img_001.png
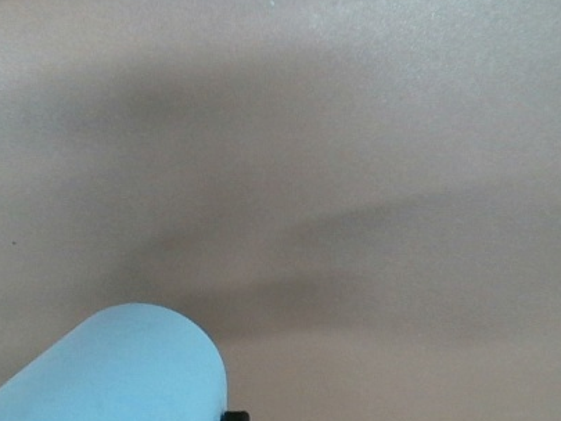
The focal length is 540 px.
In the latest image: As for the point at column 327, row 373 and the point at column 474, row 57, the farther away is the point at column 327, row 373.
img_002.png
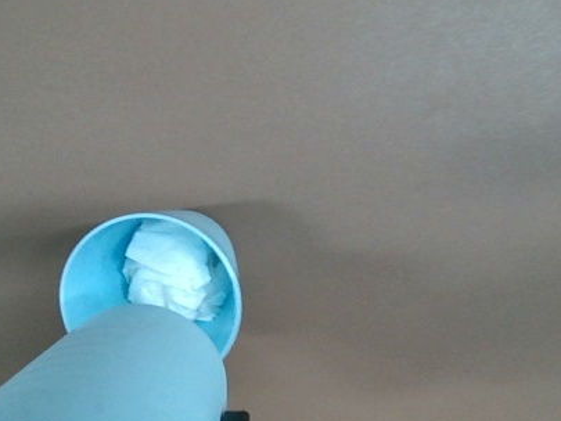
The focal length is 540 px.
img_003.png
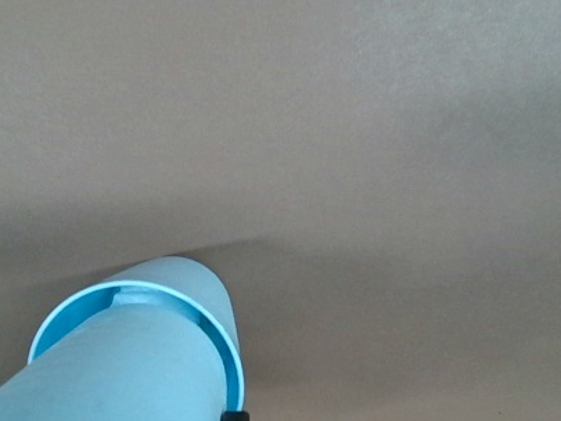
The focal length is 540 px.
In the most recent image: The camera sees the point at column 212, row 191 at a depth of 10.0 inches.
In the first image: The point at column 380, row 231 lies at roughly 9.8 inches from the camera.
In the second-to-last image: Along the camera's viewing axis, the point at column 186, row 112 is 11.3 inches out.
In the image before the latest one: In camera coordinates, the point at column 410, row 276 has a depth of 11.8 inches.
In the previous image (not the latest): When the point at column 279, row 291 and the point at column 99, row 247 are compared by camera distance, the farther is the point at column 279, row 291.
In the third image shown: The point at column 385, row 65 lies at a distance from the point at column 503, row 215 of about 3.5 inches.
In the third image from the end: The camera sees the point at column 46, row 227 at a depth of 10.1 inches.
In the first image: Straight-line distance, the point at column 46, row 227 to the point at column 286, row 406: 6.0 inches.
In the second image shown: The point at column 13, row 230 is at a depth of 11.6 inches.
